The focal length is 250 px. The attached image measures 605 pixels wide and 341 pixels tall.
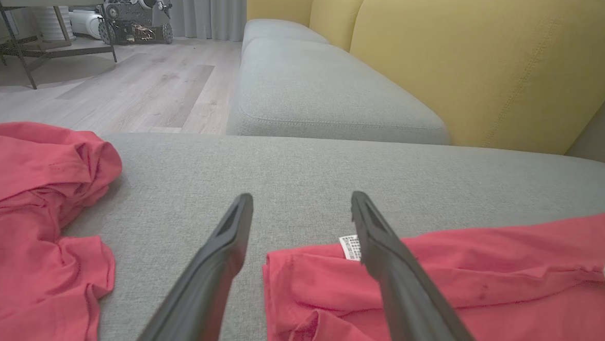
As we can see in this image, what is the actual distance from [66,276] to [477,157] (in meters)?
0.525

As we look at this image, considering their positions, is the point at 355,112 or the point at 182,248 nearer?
the point at 182,248

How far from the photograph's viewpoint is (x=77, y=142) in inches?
8.61

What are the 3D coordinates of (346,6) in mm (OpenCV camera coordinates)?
(268, -989, 1531)

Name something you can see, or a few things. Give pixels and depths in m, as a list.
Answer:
- yellow backrest [486,58]: 0.608 m

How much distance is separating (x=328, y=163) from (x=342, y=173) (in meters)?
0.031

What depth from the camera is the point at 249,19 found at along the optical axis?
259.3 cm

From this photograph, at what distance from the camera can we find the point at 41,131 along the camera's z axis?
8.99 inches

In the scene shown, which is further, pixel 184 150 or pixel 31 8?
pixel 31 8

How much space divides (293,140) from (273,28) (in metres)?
1.731

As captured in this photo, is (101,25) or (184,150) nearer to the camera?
(184,150)

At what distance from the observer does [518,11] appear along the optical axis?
54.9 cm

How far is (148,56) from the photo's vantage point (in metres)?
2.225

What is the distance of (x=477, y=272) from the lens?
18.5 cm

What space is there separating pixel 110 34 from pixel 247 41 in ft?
5.159

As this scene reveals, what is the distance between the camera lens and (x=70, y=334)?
139mm

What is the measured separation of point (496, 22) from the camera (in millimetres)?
590

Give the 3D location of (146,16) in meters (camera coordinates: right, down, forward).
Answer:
(-1.657, -1.637, 2.640)
